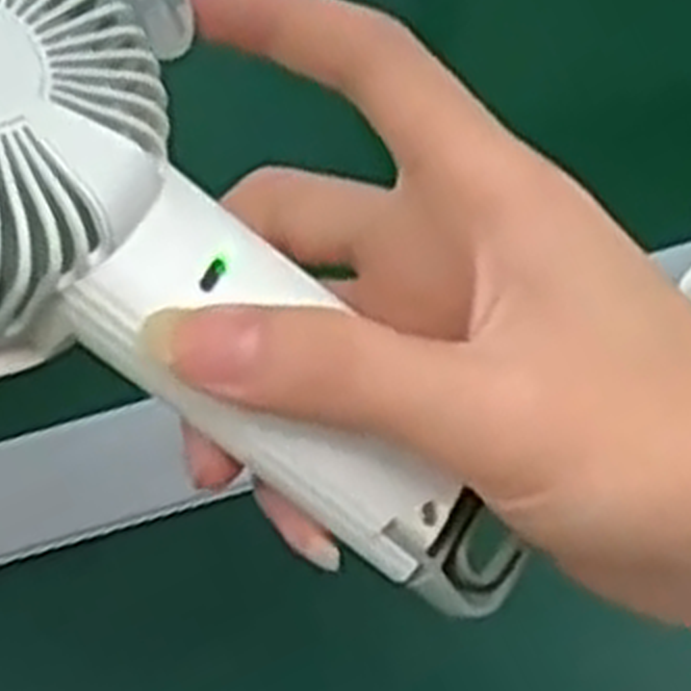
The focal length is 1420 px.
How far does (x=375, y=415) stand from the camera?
0.839ft

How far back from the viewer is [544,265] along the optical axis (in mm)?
273

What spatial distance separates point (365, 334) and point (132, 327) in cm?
4.3

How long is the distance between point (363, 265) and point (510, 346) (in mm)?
57

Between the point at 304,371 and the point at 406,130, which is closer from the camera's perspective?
the point at 304,371

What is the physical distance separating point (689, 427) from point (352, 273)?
0.273ft

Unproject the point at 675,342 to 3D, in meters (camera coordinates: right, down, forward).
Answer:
(0.061, 0.000, 0.273)

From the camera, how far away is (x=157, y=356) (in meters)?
0.26

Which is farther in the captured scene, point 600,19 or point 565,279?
point 600,19

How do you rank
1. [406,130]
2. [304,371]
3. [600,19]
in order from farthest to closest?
[600,19] → [406,130] → [304,371]

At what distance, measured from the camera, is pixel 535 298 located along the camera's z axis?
271 mm

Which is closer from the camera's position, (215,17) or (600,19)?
(215,17)

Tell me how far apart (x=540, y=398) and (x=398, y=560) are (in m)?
0.05

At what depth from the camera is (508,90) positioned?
36.26 inches

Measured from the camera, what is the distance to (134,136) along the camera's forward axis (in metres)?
0.27

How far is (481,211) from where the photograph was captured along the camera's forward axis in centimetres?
27.8

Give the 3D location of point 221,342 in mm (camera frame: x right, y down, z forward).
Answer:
(-23, 0, 260)

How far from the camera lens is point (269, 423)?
0.881ft

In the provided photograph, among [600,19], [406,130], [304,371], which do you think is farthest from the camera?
[600,19]

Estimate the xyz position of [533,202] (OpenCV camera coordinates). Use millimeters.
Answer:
(35, -27, 278)

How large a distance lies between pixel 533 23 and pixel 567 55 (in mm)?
28

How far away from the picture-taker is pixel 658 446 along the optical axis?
0.840ft

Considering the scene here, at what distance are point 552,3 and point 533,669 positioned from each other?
1.735 feet
